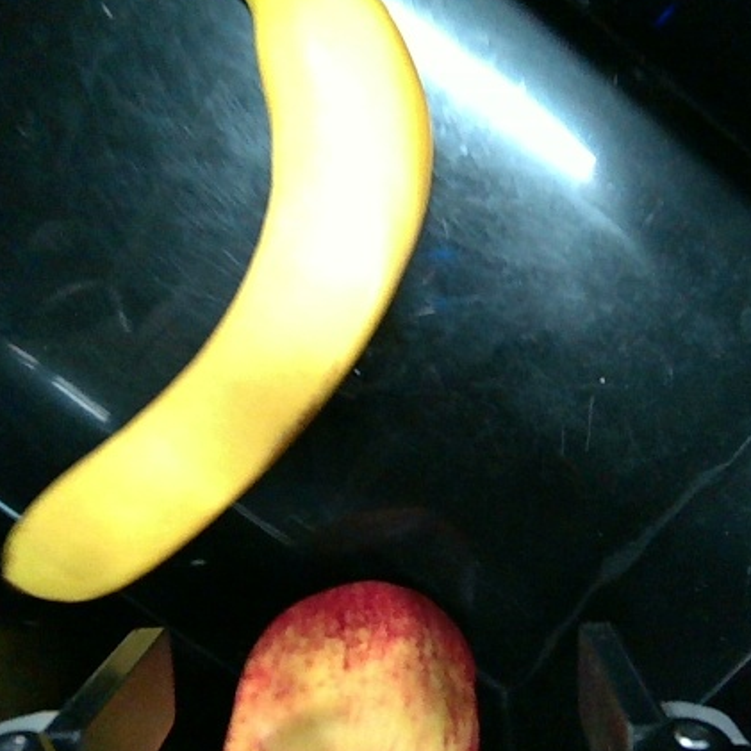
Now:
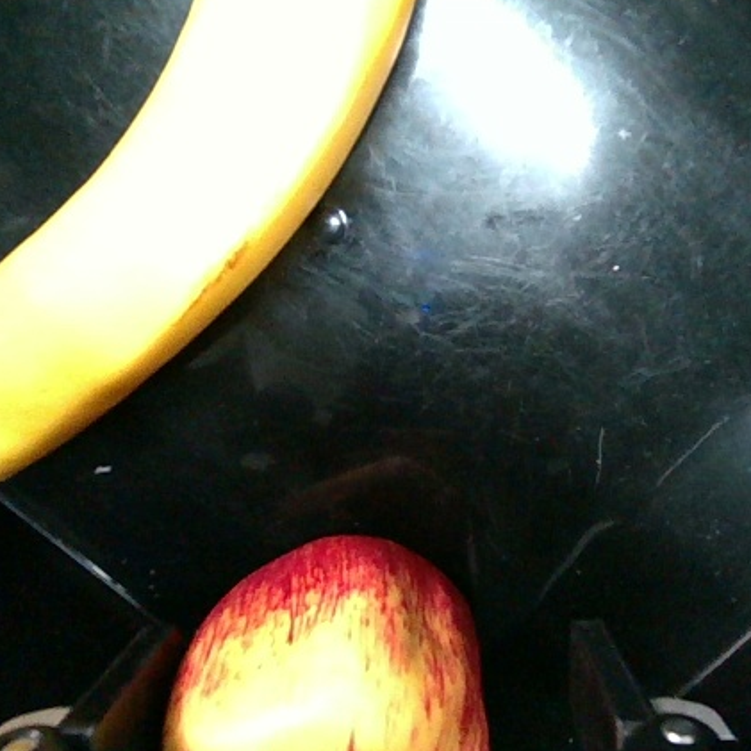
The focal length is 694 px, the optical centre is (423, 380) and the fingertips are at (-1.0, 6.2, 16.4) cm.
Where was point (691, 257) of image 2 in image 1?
[663, 368]
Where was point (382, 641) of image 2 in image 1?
[419, 684]
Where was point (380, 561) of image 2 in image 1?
[418, 614]
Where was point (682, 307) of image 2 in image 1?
[659, 408]
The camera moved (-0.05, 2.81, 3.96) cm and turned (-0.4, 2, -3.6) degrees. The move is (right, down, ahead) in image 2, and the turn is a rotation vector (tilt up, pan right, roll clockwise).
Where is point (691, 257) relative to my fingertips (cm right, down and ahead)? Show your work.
Match in image 1: (663, 368)
Lens distortion: small
Without the rotation = (663, 368) rotated by (0.4, -2, 3.6) degrees = (637, 377)
Parallax in y = 377 − 257 = 120 px
Pixels from centre = 377 − 380 = -3 px
Depth = (focal length × move down − pixels from centre × move ahead) ÷ parallax = (694 × 2.81 − (-3) × 3.96) ÷ 120 = (1950.14 − (-11.88)) ÷ 120 = 1962.02 ÷ 120 = 16.4 cm
Right of the camera = (x − centre x) × depth ÷ focal length = (691 − 423) × 16.4 ÷ 694 = 6.3 cm
Down from the camera = (y − centre y) × depth ÷ focal length = (257 − 380) × 16.4 ÷ 694 = -2.9 cm
From the fingertips = (right, down, depth) − fingertips = (6.3, -2.9, 16.4) − (-1.0, 6.2, 16.4) = (7.3, -9.1, 0.0) cm
Between the fingers? no
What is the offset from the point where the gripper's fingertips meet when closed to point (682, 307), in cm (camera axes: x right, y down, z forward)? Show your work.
Match in image 1: (659, 408)
Lens distortion: small
Without the rotation = (659, 408) rotated by (0.4, -2, 3.6) degrees = (630, 417)
Parallax in y = 417 − 307 = 110 px
Pixels from centre = 417 − 380 = 37 px
Depth = (focal length × move down − pixels from centre × move ahead) ÷ parallax = (694 × 2.81 − 37 × 3.96) ÷ 110 = (1950.14 − 146.52) ÷ 110 = 1803.62 ÷ 110 = 16.4 cm
Right of the camera = (x − centre x) × depth ÷ focal length = (682 − 423) × 16.4 ÷ 694 = 6.1 cm
Down from the camera = (y − centre y) × depth ÷ focal length = (307 − 380) × 16.4 ÷ 694 = -1.7 cm
From the fingertips = (right, down, depth) − fingertips = (6.1, -1.7, 16.4) − (-1.0, 6.2, 16.4) = (7.1, -7.9, 0.0) cm
Between the fingers? no
